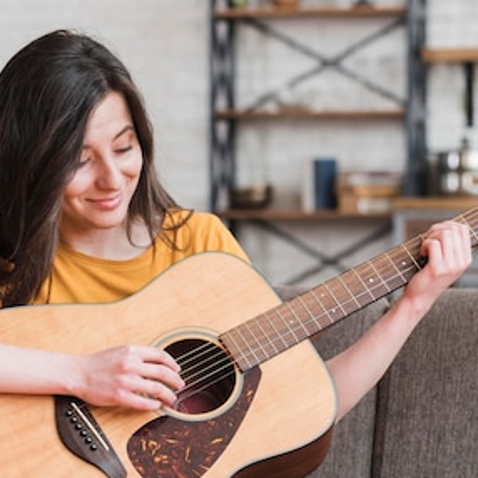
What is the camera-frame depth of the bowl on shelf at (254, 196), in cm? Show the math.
Opposite edges: (230, 196), (273, 196)
Physical span across the line of sight ≈ 19.5 cm
Apparent span = 273 − 230 = 43 px
Focal length ≈ 1460 px
Distance = focal length × physical span / apparent span = 1460 × 19.5 / 43 = 662.1 cm
